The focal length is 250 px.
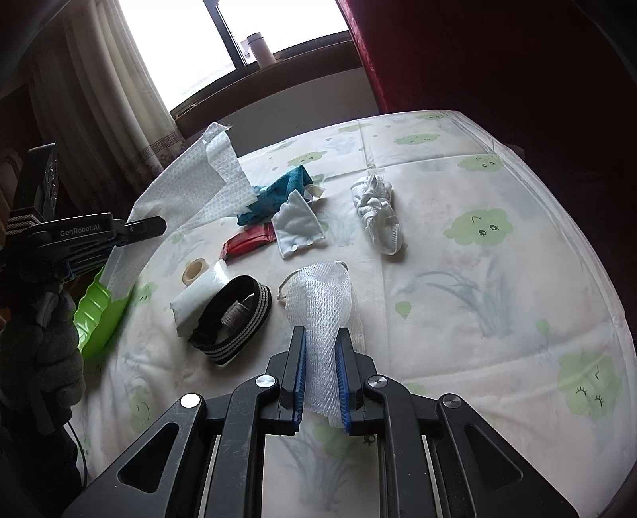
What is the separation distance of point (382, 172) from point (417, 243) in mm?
128

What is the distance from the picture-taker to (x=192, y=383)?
0.169 m

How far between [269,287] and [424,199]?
0.169 m

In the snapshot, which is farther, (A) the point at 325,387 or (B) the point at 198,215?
(B) the point at 198,215

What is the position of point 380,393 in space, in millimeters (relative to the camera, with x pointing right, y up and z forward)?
(19, -39, 70)

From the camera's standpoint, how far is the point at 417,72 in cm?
41.3

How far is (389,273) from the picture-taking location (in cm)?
17.8

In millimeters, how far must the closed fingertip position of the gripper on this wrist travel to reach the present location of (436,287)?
88

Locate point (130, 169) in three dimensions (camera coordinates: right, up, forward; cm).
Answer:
(-85.2, 45.5, 79.0)

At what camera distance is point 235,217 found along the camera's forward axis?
318mm

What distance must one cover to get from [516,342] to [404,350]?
0.075m

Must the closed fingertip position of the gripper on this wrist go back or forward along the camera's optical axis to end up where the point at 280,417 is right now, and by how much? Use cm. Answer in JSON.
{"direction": "back", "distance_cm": 6.5}

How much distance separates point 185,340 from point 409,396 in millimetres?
209

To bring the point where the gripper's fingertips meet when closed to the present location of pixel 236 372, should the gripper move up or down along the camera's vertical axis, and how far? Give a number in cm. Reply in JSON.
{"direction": "down", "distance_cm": 3.9}

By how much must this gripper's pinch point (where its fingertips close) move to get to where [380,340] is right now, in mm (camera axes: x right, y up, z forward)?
(37, -8, 18)

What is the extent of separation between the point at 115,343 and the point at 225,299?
0.218m

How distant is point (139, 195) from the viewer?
2.922ft

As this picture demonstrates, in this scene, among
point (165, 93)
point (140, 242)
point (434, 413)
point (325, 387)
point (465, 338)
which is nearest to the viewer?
point (434, 413)

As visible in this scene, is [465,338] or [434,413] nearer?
[434,413]

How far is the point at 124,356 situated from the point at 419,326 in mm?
319

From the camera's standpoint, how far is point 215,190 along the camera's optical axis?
0.191 m

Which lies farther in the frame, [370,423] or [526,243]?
[526,243]

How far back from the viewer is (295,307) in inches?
5.02

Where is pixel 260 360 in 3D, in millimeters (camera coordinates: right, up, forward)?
(-42, -65, 165)

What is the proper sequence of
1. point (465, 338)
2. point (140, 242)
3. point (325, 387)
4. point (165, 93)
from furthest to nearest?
point (165, 93)
point (140, 242)
point (465, 338)
point (325, 387)

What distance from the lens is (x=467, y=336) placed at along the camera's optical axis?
126 millimetres

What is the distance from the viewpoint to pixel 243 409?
6.1 centimetres
